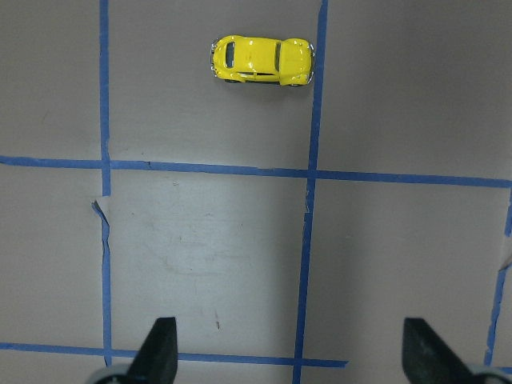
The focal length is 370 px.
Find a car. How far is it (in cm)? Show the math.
Location: (241, 59)
Endpoints: (210, 57), (314, 63)
Apparent size = √((314 - 210)² + (63 - 57)²) = 104 px
Real size ≈ 11.4 cm
Distance from the camera = focal length × real size / apparent size = 370 × 11.4 / 104 = 40.6 cm
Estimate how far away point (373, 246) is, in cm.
45.1
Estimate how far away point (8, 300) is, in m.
0.463
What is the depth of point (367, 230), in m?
0.448
